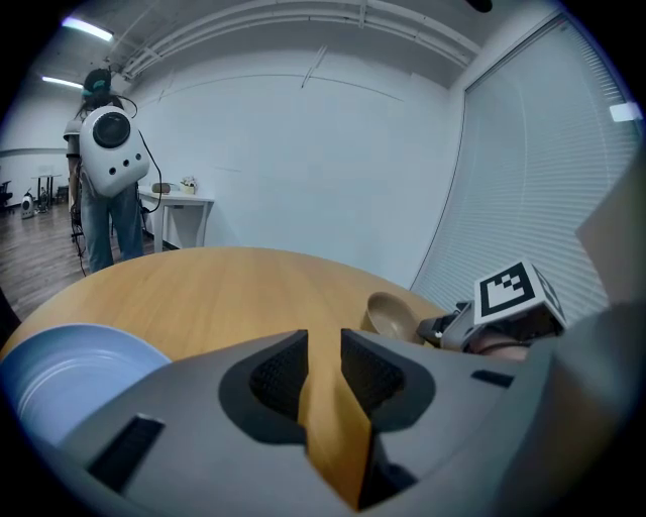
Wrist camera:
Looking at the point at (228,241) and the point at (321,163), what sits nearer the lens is the point at (321,163).
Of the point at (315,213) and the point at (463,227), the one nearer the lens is the point at (463,227).
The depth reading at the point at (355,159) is 1.048 meters.
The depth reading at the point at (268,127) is 1.021 meters.
